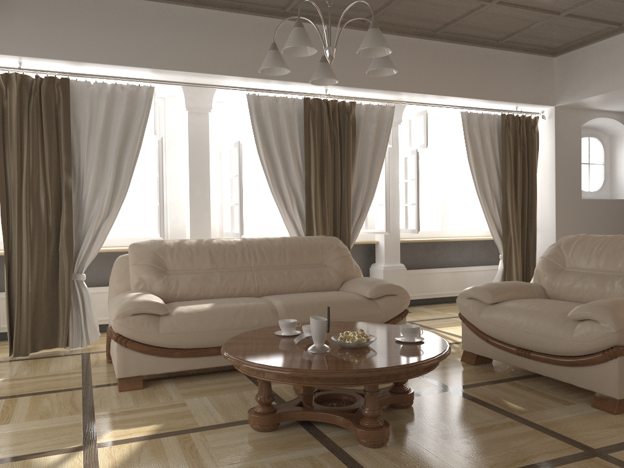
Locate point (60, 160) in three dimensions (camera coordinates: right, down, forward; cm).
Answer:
(-202, -60, 440)

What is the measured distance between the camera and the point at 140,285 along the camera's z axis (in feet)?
12.7

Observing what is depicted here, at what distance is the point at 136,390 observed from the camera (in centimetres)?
334

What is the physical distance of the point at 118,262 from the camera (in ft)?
13.4

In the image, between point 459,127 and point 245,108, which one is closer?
point 245,108

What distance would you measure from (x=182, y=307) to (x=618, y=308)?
8.34 feet

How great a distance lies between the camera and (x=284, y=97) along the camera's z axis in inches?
203

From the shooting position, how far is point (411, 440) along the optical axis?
8.25 feet

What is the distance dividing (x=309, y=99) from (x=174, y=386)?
2.97 meters

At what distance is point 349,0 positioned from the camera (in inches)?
183

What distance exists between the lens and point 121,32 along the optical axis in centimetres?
441

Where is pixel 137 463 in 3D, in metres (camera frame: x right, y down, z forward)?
(-0.74, 0.97, 2.30)

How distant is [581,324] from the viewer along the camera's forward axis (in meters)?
2.99

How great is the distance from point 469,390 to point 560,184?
153 inches

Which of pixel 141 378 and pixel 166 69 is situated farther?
pixel 166 69

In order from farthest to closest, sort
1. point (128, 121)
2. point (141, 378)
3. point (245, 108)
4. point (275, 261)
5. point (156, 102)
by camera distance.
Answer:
point (245, 108) > point (156, 102) > point (128, 121) > point (275, 261) > point (141, 378)

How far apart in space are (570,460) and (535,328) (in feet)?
3.49

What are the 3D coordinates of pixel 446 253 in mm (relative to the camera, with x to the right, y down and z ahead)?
(1668, 244, 6773)

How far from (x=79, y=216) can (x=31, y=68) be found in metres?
1.26

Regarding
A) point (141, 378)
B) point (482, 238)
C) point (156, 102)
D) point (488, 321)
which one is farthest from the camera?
point (482, 238)

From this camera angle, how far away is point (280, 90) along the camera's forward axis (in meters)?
5.06

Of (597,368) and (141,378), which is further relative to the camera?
(141,378)

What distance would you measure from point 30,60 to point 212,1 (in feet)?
4.97
